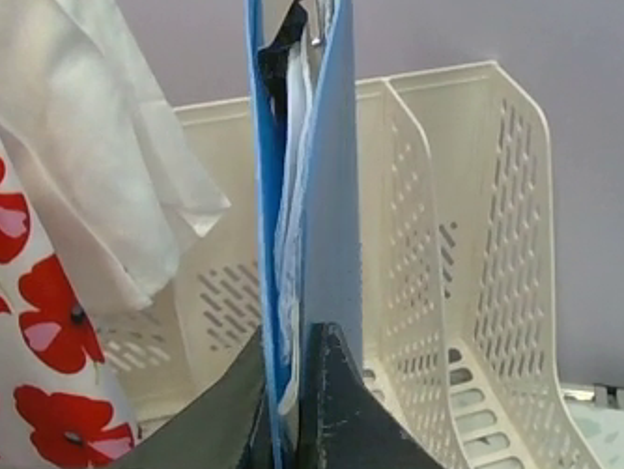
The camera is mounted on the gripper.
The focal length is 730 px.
Range to point 4,329?
Options: 71.7 centimetres | 15.5 centimetres | 33.3 centimetres
33.3 centimetres

Report the depth value at point 36,73.
Options: 65.3 centimetres | 21.7 centimetres | 45.2 centimetres | 31.3 centimetres
31.3 centimetres

Please give distance of point 4,329 from point 56,270.
Options: 4.4 centimetres | 2.1 centimetres
4.4 centimetres

Between point 56,270 and point 382,443, what's closest to the camera?
Options: point 382,443 | point 56,270
point 382,443

